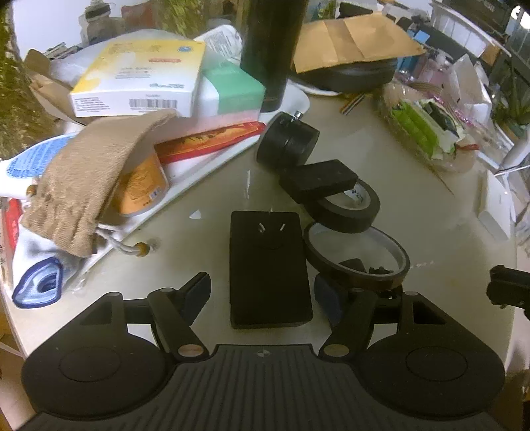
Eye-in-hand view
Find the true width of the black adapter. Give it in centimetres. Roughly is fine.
5 centimetres

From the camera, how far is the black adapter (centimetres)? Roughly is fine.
16 centimetres

